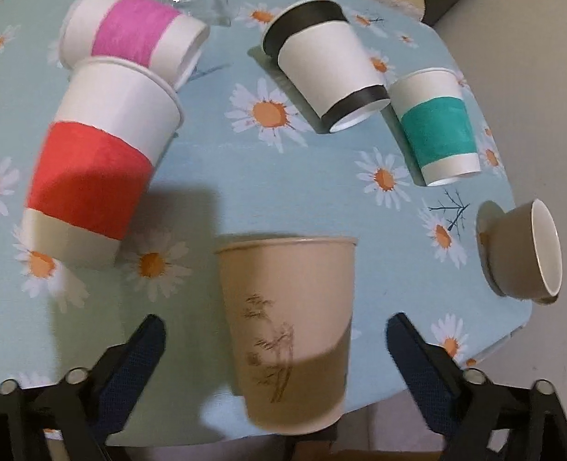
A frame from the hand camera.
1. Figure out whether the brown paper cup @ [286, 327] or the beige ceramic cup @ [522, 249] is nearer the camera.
brown paper cup
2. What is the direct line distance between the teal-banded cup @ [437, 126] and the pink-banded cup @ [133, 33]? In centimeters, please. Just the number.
22.4
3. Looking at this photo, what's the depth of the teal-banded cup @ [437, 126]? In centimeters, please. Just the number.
19.3
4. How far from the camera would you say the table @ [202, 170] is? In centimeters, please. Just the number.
17.3
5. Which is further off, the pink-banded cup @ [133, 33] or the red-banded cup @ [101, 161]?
pink-banded cup
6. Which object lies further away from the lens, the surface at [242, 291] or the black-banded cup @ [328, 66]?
black-banded cup @ [328, 66]
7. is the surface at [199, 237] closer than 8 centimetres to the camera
no
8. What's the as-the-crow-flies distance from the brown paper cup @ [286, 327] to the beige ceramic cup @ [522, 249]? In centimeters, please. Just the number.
23.3
